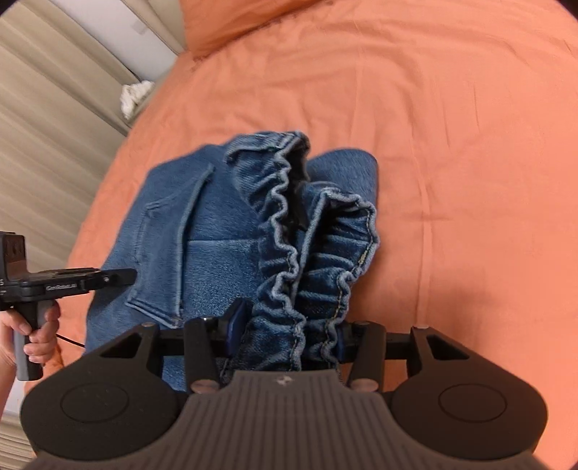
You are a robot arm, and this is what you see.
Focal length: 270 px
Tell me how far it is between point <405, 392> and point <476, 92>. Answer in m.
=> approximately 0.276 m
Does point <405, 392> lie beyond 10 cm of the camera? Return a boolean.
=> false
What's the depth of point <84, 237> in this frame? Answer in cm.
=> approximately 58.4 cm
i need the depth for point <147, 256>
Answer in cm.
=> approximately 21.8 cm
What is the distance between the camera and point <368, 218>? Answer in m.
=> approximately 0.138 m
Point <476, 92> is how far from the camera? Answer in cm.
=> approximately 18.7 cm
